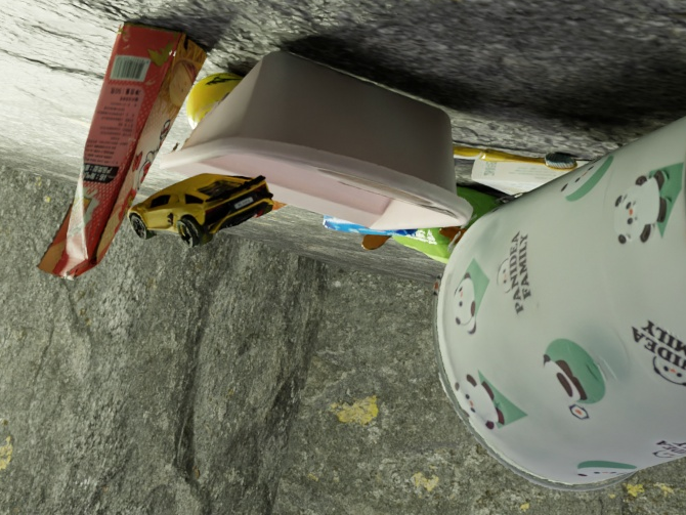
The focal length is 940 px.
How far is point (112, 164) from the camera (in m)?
0.714
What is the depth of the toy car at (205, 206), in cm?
73.7
